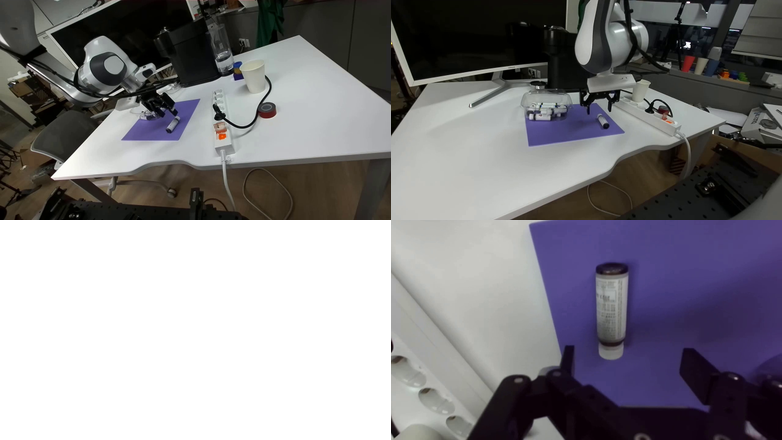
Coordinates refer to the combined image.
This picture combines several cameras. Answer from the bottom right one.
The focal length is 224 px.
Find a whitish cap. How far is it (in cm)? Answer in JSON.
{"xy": [611, 352], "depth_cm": 19.4}
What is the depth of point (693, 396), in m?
0.230
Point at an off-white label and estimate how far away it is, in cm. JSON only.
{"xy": [608, 312], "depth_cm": 17.3}
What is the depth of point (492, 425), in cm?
8.2
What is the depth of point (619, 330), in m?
0.182
